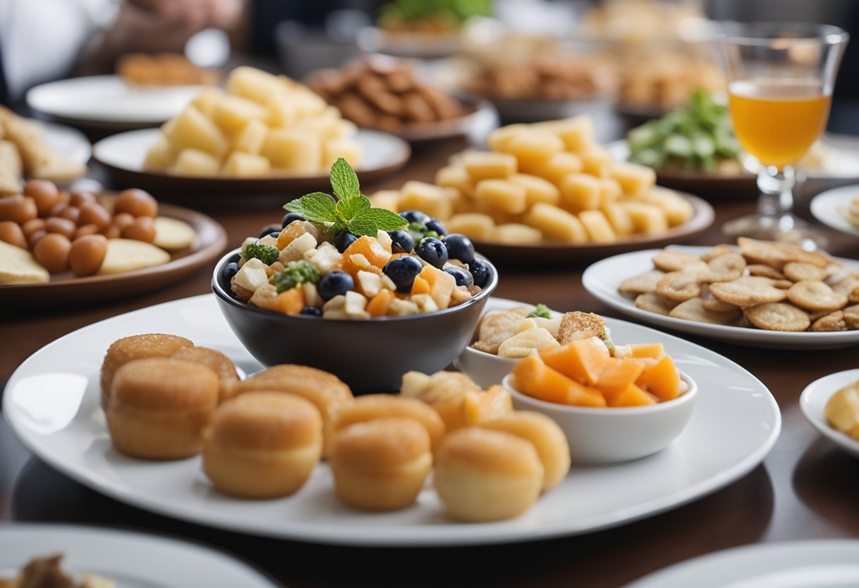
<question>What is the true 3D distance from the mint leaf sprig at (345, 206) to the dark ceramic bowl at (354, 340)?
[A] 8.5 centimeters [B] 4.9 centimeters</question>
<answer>A</answer>
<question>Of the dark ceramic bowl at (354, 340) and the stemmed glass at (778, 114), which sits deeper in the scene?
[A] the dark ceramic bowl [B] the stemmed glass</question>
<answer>B</answer>
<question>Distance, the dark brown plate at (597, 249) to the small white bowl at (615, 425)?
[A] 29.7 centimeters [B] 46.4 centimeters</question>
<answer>A</answer>
